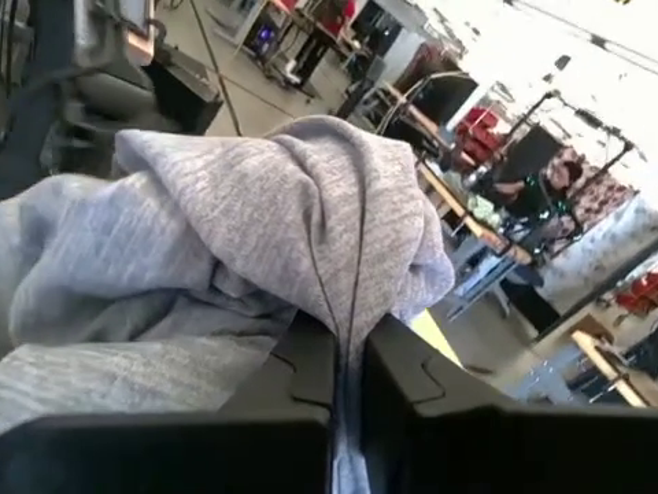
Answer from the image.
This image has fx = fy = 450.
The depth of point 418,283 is 0.11 m.
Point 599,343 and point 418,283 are 3.07 m apart.
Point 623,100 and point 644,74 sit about 0.25 m from each other.
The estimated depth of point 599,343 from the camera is 2.70 m.
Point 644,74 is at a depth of 4.14 m.
